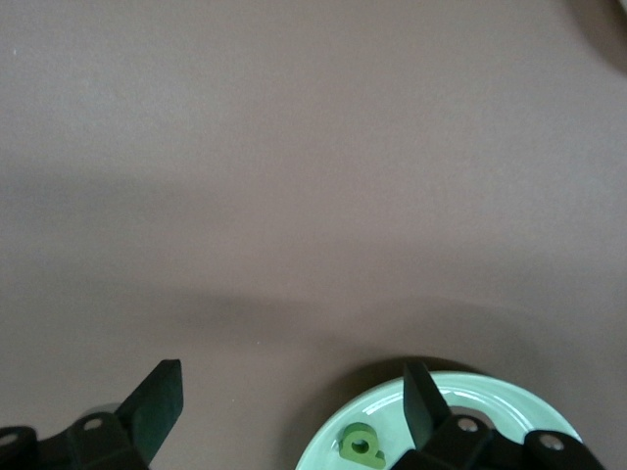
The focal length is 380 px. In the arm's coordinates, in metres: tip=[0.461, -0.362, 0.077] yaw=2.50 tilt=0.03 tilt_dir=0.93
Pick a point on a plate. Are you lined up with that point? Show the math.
Plate: pixel (490, 411)
Going straight down, the gripper lands at: (301, 317)
Error right in the image ≈ 0.125 m
Error up in the image ≈ -0.066 m
Image right, in the arm's axes = (cos(yaw), sin(yaw)) = (cos(2.50), sin(2.50)) = (-0.801, 0.598)
Image up, in the arm's axes = (-sin(yaw), cos(yaw)) = (-0.598, -0.801)
Move = error right × image right + error up × image up = 0.125 × (-0.801, 0.598) + (-0.066) × (-0.598, -0.801) = (-0.061, 0.128) m
Target = tip + move = (0.461, -0.362) + (-0.061, 0.128) = (0.400, -0.234) m
Distance to move = √((-0.061)² + 0.128²) = 0.142 m
Lined up (within 0.02 m)? 0.142 ≥ 0.02, so no
